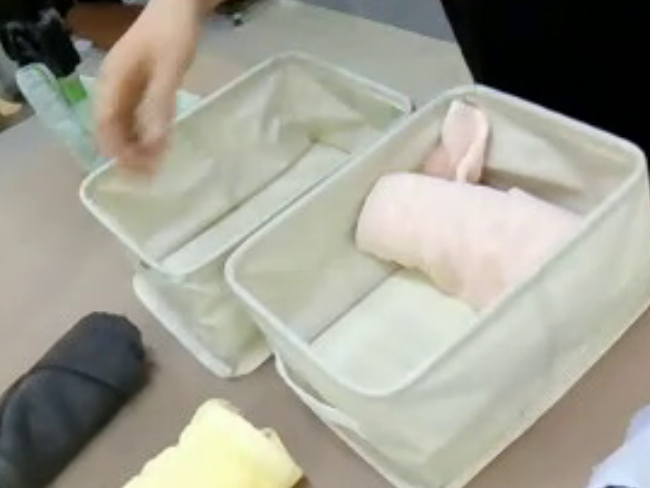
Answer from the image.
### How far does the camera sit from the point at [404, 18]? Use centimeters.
291.1 cm

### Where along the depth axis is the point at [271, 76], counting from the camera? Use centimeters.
92.5 cm

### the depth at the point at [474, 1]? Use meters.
0.738 m

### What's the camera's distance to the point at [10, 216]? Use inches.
44.0 in

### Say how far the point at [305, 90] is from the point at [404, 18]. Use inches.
82.2 in

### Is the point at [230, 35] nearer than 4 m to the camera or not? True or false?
True

